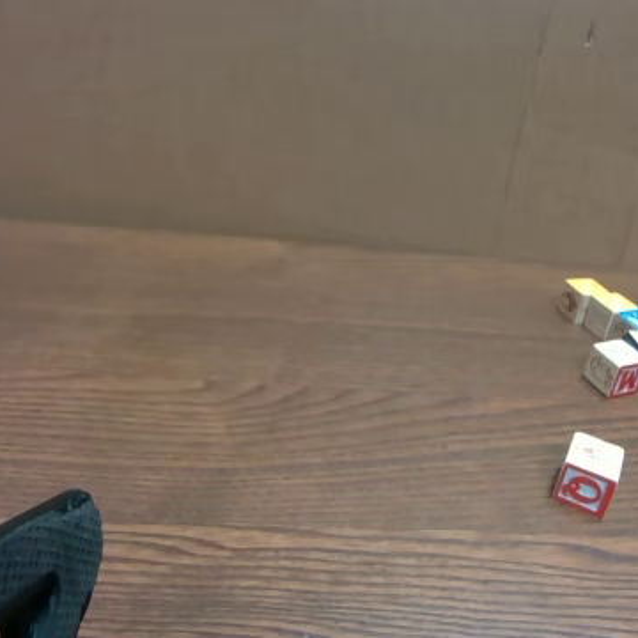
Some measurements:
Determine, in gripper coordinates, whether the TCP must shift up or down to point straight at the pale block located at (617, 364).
down
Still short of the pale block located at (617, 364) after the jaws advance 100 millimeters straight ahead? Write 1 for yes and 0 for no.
1
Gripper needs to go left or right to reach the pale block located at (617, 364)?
right
